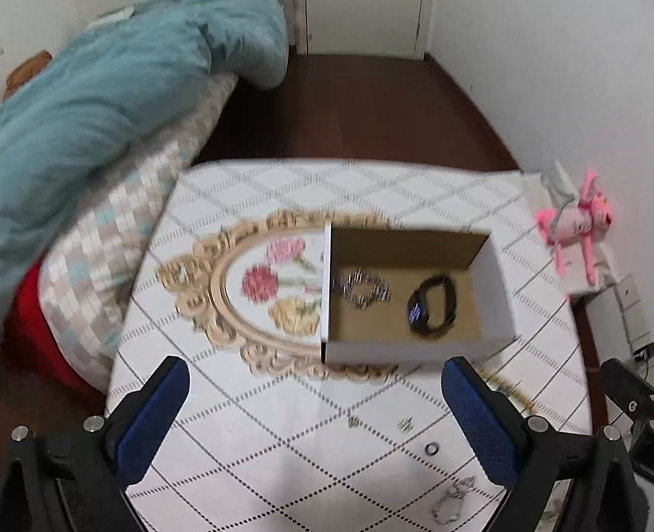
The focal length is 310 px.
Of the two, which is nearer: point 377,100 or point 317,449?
point 317,449

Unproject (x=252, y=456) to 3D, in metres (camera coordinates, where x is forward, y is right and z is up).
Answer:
(0.236, -0.067, -0.174)

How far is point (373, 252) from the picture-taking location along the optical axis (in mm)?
326

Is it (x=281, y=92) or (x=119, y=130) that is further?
(x=281, y=92)

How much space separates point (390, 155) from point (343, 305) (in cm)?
100.6

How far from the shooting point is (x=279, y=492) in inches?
8.62

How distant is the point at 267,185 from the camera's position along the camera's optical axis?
0.419 m

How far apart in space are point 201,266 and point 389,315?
223 millimetres

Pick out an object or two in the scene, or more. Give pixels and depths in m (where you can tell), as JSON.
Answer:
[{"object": "black watch", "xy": [432, 304]}, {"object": "teal blanket", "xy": [75, 129], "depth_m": 0.285}, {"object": "ornate oval tray", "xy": [236, 289], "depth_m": 0.330}, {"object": "white cardboard box", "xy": [416, 352], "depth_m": 0.250}, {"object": "silver bracelet", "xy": [361, 288]}, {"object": "thin silver necklace", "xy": [452, 500]}]

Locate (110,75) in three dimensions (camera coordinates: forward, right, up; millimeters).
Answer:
(324, -337, 304)

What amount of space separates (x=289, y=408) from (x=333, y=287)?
0.135m

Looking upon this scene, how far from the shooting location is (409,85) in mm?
1563

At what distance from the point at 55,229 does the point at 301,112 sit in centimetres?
127.0

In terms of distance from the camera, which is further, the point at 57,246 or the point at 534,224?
the point at 534,224

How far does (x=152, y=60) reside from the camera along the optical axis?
1.228ft

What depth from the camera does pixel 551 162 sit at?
2.747ft

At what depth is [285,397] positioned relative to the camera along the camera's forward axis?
0.883ft

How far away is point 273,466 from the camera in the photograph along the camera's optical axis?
0.233m
